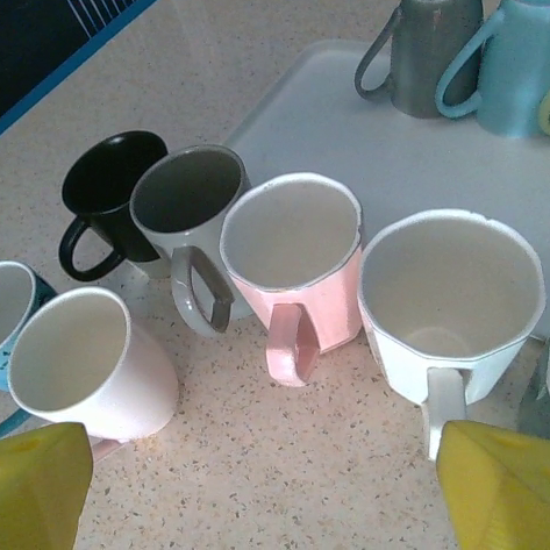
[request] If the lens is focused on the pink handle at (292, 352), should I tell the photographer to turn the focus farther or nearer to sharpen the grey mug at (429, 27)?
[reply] Farther
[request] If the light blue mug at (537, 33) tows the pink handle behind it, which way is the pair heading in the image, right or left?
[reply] Right
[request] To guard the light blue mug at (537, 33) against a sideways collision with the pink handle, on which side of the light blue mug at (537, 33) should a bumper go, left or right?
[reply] Left
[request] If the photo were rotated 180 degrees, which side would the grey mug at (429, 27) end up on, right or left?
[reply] Left
